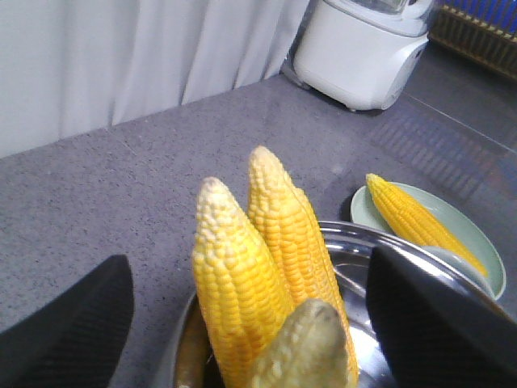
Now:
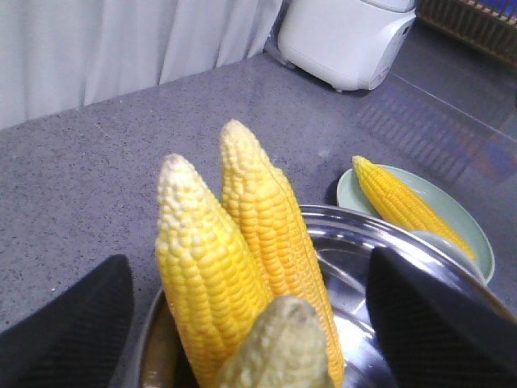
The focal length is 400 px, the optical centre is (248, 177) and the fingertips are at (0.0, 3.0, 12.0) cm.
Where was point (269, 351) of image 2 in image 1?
[298, 346]
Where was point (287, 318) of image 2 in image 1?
[314, 317]
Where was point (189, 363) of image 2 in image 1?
[217, 363]
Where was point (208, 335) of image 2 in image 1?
[237, 336]
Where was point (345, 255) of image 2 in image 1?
[360, 269]
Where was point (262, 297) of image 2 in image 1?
[285, 304]
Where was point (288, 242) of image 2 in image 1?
[308, 255]
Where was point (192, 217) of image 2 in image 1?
[226, 232]
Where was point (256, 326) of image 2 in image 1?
[287, 325]
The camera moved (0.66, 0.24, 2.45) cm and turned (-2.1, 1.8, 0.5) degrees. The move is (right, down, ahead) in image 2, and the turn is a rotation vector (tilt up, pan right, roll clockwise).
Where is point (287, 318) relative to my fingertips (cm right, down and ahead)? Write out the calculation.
Match in image 1: (314, 317)
Lens distortion: small
With the camera's turn undone = (314, 317) rotated by (2.1, -1.8, -0.5) degrees = (302, 300)
Parallax in y = 300 - 318 = -18 px
Pixels from centre = 300 - 177 = 123 px
Depth = (focal length * move down - pixels from centre * move ahead) / parallax = (400 * 0.24 - 123 * 2.45) / (-18) = (96 - 301.35) / (-18) = -205.35 / (-18) = 11.4 cm
Right of the camera = (x - centre x) * depth / focal length = (287 - 248) * 11.4 / 400 = 1.1 cm
Down from the camera = (y - centre y) * depth / focal length = (318 - 177) * 11.4 / 400 = 4.0 cm
Offset = (right, down, depth) - fingertips = (1.1, 4.0, 11.4) - (0.0, 3.0, 12.0) = (1.1, 1.0, -0.6) cm
Between the fingers? yes
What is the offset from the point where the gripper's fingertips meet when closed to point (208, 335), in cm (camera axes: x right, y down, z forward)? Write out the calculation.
Match in image 1: (237, 336)
Lens distortion: small
With the camera's turn undone = (237, 336) rotated by (2.1, -1.8, -0.5) degrees = (226, 320)
Parallax in x = 226 - 208 = 18 px
Pixels from centre = 226 - 248 = -22 px
Depth = (focal length * move right - pixels from centre * move ahead) / parallax = (400 * 0.66 - (-22) * 2.45) / 18 = (264 - (-53.9)) / 18 = 317.9 / 18 = 17.7 cm
Right of the camera = (x - centre x) * depth / focal length = (208 - 248) * 17.7 / 400 = -1.8 cm
Down from the camera = (y - centre y) * depth / focal length = (335 - 177) * 17.7 / 400 = 7.0 cm
Offset = (right, down, depth) - fingertips = (-1.8, 7.0, 17.7) - (0.0, 3.0, 12.0) = (-1.8, 4.0, 5.7) cm
Between the fingers? no
